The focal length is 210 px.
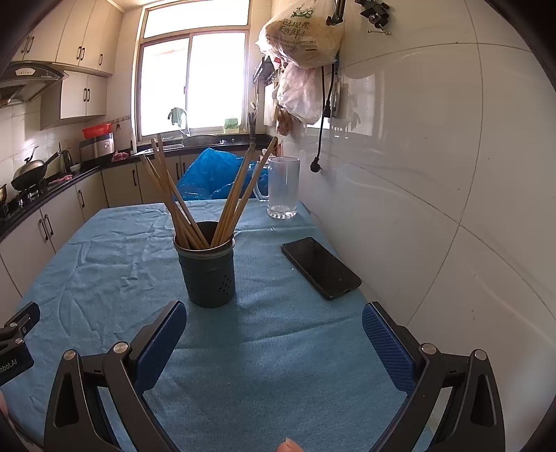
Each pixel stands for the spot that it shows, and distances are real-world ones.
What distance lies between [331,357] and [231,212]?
229 millimetres

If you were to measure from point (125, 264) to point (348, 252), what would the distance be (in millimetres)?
572

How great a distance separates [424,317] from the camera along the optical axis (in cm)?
30.5

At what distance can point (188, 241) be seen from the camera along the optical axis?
0.28m

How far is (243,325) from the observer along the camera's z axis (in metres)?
0.27

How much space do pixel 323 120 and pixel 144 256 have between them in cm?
67.5

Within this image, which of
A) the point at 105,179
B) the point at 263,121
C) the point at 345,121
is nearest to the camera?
the point at 345,121

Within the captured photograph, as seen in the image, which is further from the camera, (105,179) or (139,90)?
(139,90)

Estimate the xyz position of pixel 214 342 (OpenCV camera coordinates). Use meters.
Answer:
(-0.075, 0.128, 0.239)

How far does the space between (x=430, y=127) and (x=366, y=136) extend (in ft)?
0.69

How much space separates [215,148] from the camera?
138.4cm

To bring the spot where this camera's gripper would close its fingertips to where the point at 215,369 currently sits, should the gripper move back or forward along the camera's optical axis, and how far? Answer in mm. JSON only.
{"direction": "forward", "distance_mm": 77}

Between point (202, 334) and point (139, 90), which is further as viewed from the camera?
point (139, 90)

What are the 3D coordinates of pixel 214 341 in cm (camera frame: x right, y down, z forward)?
(-7.5, 12.7, 24.0)

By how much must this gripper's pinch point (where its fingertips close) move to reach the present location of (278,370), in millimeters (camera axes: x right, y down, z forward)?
(4, 111, 83)

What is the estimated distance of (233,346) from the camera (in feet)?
0.78

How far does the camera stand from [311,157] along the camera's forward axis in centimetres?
82.6

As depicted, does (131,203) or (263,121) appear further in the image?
(263,121)

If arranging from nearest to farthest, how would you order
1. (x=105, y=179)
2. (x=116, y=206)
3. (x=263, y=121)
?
(x=105, y=179), (x=116, y=206), (x=263, y=121)

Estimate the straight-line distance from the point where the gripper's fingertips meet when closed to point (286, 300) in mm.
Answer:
191

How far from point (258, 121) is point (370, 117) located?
1.61m

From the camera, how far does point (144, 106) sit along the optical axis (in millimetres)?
1567

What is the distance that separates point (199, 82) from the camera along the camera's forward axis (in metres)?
1.57

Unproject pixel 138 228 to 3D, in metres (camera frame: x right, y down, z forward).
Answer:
(-0.354, -0.031, 0.474)

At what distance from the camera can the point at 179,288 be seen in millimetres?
317

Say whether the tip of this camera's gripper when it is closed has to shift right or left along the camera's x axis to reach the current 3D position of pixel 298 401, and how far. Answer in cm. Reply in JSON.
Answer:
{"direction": "right", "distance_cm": 2.5}
